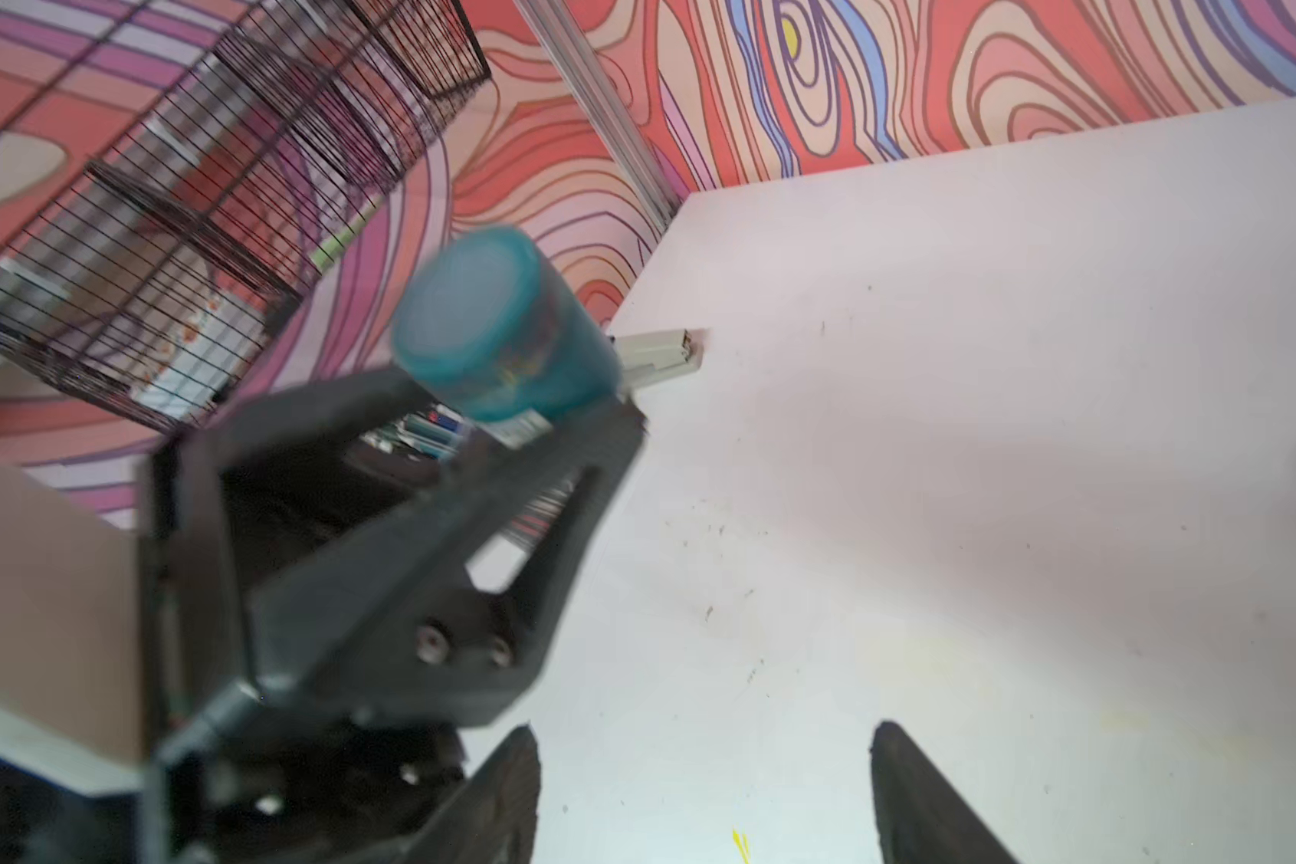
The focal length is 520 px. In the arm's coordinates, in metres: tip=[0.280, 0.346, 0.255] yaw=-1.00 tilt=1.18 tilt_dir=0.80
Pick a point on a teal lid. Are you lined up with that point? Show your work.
Teal lid: at (469, 295)
Where the gripper would land if it went straight down: (931, 840)
Gap right in the picture ≈ -0.016 m
Gap up in the picture ≈ 0.060 m
Picture right, in the arm's axes = (cos(yaw), sin(yaw)) = (cos(-1.00), sin(-1.00)) = (0.540, -0.841)
Picture up, in the arm's axes = (-sin(yaw), cos(yaw)) = (0.841, 0.540)
Move = gap right × picture right + gap up × picture up = -0.016 × (0.540, -0.841) + 0.060 × (0.841, 0.540) = (0.042, 0.046) m
New position = tip + move = (0.280, 0.346) + (0.042, 0.046) = (0.322, 0.392) m
Length of the move = √(0.042² + 0.046²) = 0.062 m
Lined up (within 0.02 m)? 0.062 ≥ 0.02, so no
